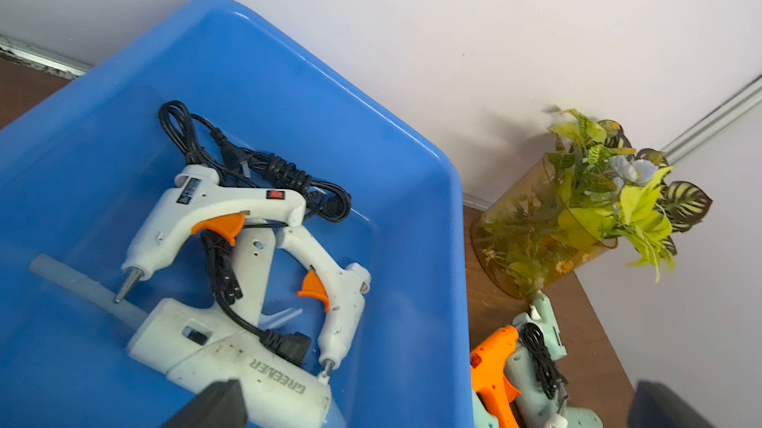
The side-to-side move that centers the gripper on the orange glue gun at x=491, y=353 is 7.2cm to the right.
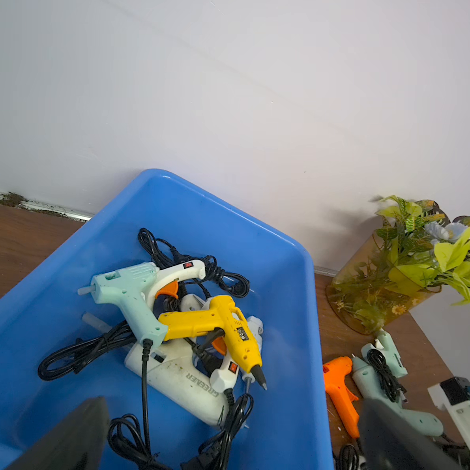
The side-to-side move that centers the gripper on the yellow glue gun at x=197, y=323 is 3.8cm to the left.
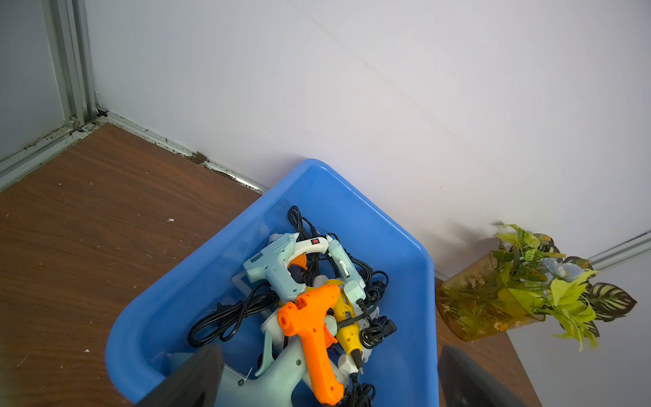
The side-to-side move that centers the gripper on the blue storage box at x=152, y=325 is 13.7cm to the left.
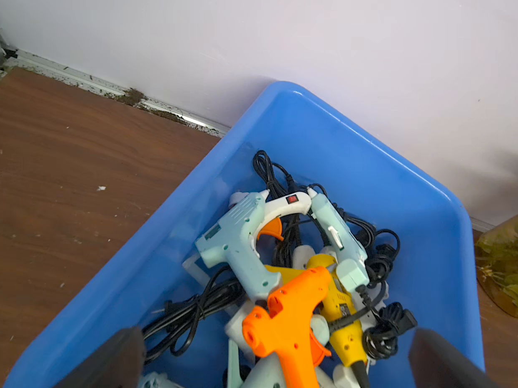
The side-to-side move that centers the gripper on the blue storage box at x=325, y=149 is 7.9cm to the right.
